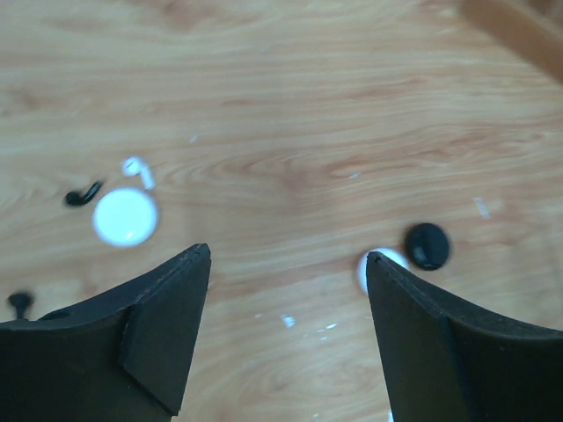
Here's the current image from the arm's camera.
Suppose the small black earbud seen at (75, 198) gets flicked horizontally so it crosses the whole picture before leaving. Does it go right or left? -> Right.
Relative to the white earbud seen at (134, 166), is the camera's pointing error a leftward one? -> No.
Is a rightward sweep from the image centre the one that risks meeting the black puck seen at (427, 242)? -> Yes.
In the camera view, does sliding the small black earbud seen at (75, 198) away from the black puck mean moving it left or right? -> Left.
